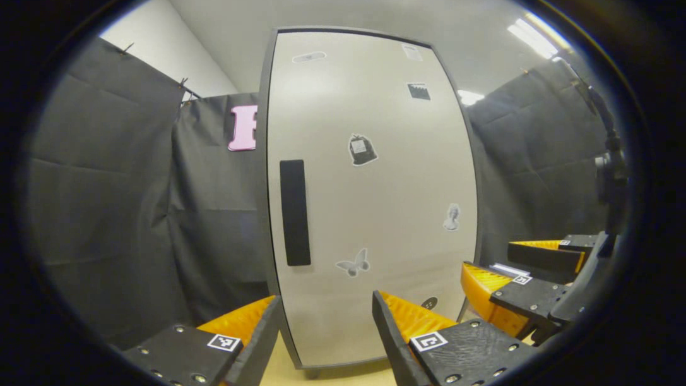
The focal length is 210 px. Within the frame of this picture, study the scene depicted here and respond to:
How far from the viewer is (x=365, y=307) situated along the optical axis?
293mm

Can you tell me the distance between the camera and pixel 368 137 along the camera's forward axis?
308 mm

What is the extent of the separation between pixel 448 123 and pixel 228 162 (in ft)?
3.452

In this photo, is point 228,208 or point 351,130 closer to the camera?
point 351,130

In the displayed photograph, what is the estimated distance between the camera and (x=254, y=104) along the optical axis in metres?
1.120

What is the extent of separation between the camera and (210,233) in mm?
828

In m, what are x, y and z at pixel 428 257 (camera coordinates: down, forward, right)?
(0.126, 0.315, 0.152)

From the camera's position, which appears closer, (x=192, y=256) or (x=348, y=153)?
(x=348, y=153)

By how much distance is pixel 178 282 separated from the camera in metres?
0.673

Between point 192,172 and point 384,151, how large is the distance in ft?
3.322

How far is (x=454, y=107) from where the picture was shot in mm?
349

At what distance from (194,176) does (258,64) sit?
100.69 inches

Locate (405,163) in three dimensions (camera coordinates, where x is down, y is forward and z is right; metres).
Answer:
(-0.054, 0.317, 0.103)

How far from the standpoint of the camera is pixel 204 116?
0.963 metres

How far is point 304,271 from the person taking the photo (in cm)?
28.0

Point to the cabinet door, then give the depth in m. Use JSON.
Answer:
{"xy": [370, 200], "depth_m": 0.302}

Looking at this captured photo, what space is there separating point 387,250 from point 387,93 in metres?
0.306

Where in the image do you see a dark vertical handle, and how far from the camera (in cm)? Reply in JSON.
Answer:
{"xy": [295, 213], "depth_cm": 25.5}

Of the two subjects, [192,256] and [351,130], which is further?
[192,256]
